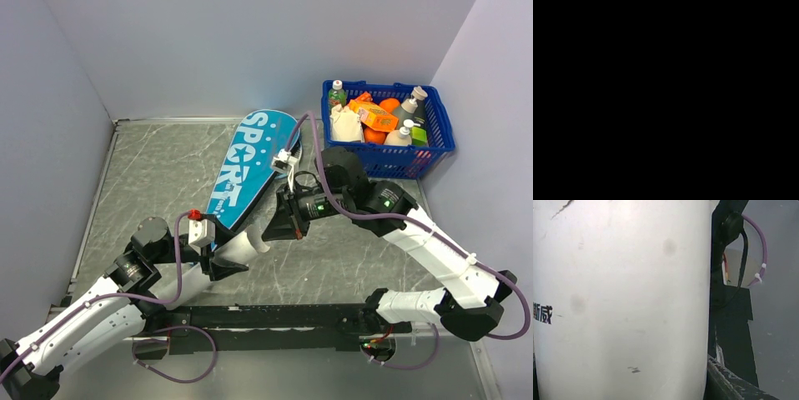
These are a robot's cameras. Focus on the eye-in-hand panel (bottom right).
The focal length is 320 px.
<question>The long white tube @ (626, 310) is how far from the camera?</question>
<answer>3.3 in</answer>
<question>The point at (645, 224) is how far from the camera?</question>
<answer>3.3 in</answer>
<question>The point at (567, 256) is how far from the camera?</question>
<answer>3.3 in</answer>
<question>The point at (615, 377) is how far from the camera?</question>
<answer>3.4 in</answer>
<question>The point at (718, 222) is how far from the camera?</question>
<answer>17.4 in</answer>
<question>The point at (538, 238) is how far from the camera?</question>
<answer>3.5 in</answer>
